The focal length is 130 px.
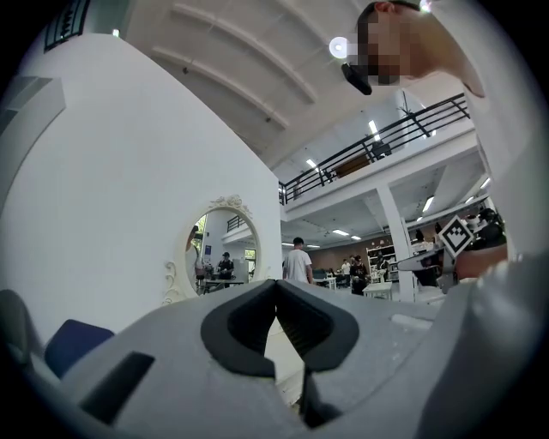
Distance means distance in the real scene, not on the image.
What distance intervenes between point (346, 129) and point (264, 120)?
2938mm

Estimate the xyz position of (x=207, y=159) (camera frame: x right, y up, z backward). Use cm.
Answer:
(-44.8, 39.5, -77.2)

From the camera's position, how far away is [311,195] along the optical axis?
305.0 cm

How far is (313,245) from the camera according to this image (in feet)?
18.48

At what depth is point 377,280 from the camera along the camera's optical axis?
2947mm

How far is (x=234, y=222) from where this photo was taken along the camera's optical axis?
816 mm

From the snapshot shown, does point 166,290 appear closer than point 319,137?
Yes

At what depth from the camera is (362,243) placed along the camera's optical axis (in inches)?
212.79

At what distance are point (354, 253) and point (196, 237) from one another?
257.44 inches

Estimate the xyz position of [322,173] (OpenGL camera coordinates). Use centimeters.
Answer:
(134.6, 122.7, -337.5)

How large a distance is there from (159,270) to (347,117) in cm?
493.2

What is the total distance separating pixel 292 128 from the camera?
4.19 metres

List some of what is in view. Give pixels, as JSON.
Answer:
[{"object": "oval mirror", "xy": [223, 248]}]

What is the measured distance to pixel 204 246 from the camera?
0.65 meters

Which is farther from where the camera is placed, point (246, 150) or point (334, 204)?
point (334, 204)

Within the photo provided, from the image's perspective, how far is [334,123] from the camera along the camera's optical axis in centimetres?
320.2

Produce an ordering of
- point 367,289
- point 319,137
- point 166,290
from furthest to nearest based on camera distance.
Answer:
point 319,137 → point 367,289 → point 166,290

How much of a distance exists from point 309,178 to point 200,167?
3276 millimetres
